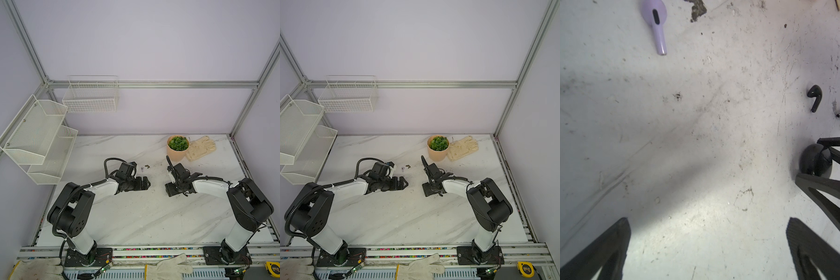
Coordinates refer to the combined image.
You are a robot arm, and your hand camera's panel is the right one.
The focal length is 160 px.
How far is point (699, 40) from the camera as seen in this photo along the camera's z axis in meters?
0.129

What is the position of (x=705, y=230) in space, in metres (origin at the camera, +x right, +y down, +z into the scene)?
(0.006, 0.071, 0.134)

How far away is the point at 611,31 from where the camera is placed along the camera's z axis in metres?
0.102

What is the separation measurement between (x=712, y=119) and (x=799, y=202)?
15.9 centimetres

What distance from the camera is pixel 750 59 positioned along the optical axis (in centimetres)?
15.4

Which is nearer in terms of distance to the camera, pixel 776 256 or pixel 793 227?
pixel 793 227

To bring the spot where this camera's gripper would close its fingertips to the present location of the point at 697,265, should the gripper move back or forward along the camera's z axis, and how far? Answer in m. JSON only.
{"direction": "forward", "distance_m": 0.037}

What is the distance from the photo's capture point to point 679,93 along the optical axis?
0.122 metres

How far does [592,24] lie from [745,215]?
0.595ft

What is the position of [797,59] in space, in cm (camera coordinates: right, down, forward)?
(12.3, -9.6, 18.9)

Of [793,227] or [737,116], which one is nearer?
[793,227]

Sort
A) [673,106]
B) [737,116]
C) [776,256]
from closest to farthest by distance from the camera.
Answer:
[673,106] → [737,116] → [776,256]

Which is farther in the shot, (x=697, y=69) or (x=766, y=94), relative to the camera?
(x=766, y=94)

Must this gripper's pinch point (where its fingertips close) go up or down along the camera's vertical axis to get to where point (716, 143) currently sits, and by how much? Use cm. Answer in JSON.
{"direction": "up", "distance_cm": 4.7}

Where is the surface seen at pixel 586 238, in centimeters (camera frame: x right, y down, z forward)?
(-6.6, 5.4, 9.8)

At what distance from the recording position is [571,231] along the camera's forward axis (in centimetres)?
9.5

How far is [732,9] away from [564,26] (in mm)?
130

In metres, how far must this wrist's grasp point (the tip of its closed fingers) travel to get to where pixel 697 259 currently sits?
0.056

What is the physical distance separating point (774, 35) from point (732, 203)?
0.175 m

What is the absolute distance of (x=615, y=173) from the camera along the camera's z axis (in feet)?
0.341

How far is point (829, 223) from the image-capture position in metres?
0.231

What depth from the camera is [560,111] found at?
92 millimetres

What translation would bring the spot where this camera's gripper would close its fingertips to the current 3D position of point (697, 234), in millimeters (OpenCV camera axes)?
(-7, 23, 36)

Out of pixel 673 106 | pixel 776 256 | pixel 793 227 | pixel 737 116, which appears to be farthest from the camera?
pixel 776 256

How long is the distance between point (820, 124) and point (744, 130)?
0.484 ft

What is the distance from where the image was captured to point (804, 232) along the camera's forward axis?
0.257ft
